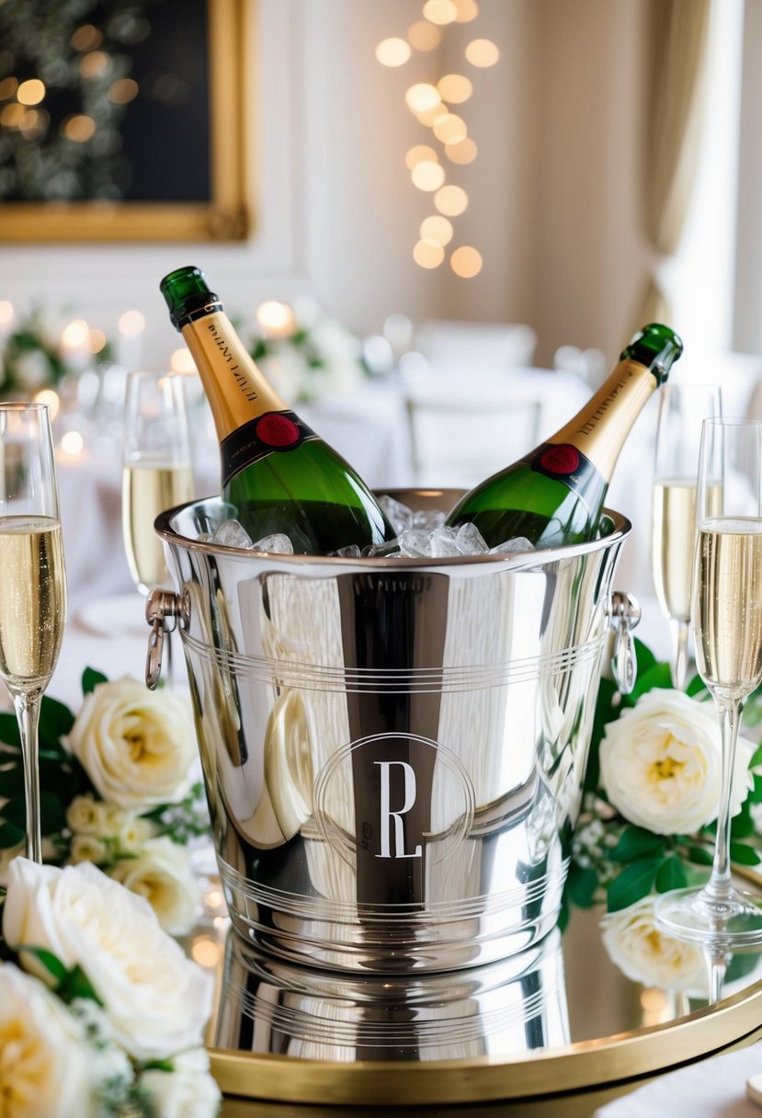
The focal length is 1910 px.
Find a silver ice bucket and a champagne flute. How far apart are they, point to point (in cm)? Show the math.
Silver ice bucket: at (389, 739), depth ≈ 79.7 cm
Champagne flute: at (678, 507), depth ≈ 107.9 cm
Gap in the image plane ≈ 19.5 cm
Depth gap = 107.9 - 79.7 = 28.2 cm
Total distance = √(gap in the image plane² + depth gap²) = √(19.5² + 28.2²) = 34.3 cm
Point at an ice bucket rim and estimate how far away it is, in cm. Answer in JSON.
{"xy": [388, 560], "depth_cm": 78.3}
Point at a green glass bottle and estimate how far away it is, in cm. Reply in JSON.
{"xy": [269, 439], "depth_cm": 99.7}
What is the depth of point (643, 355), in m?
0.96
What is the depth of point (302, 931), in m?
0.83
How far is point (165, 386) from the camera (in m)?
1.14
